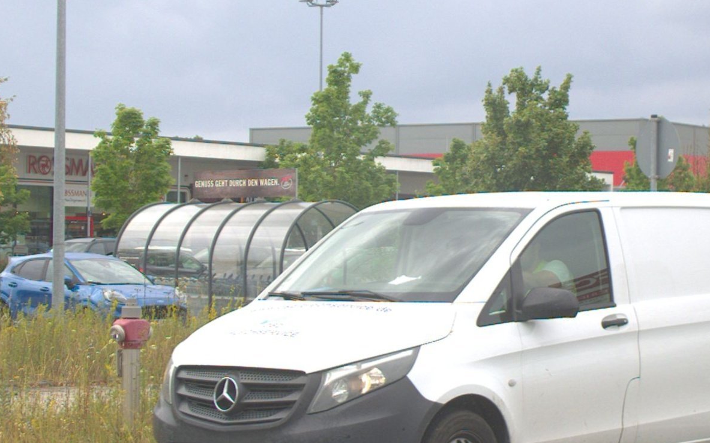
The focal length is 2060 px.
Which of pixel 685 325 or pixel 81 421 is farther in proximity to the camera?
pixel 81 421

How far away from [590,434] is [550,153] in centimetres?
2370

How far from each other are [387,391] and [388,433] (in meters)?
0.23

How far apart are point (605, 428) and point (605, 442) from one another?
8cm

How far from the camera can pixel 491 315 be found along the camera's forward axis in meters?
11.3

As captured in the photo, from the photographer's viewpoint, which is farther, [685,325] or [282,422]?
[685,325]

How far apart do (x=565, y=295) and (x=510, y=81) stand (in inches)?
980

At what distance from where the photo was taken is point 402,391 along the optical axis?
11.0 metres

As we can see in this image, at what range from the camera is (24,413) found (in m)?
13.5

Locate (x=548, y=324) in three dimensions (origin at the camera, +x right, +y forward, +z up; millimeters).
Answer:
(1074, 11413, -566)

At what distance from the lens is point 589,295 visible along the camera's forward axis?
1163cm

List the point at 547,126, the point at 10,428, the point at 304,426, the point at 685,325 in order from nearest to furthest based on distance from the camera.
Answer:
the point at 304,426 < the point at 685,325 < the point at 10,428 < the point at 547,126

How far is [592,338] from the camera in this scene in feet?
38.0

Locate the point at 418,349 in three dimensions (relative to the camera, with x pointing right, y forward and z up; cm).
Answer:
(34, 1100, -68)

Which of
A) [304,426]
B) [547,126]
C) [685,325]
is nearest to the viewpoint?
[304,426]

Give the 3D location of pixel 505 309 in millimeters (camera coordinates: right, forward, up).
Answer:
(832, 11395, -483)

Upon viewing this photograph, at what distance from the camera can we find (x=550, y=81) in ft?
119

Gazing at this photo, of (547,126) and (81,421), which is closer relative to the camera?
(81,421)

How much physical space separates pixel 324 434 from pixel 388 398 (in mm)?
486

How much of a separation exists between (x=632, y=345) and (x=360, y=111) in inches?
1617

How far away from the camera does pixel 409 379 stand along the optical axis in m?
11.0

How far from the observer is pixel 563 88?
36.2m

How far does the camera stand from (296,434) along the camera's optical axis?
11349 millimetres
